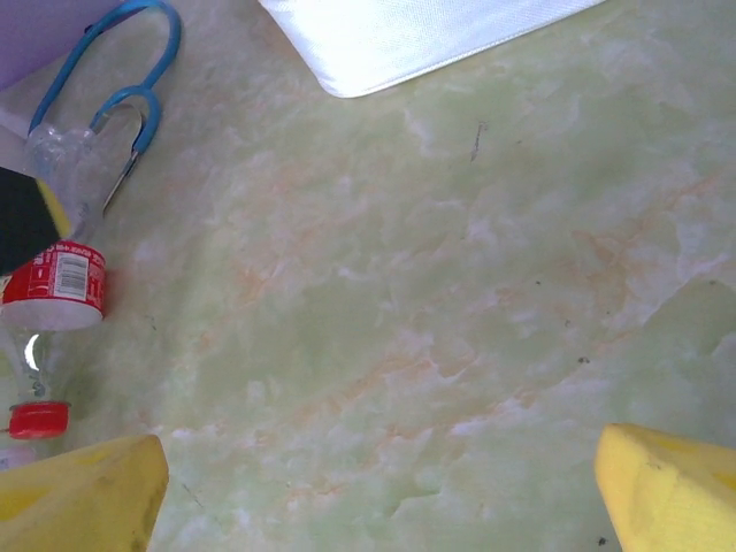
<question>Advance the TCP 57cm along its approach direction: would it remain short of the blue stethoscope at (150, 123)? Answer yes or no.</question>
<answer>no</answer>
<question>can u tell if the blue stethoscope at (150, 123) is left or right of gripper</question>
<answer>left</answer>
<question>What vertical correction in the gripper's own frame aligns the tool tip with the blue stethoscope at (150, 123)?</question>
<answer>up 3.1cm</answer>
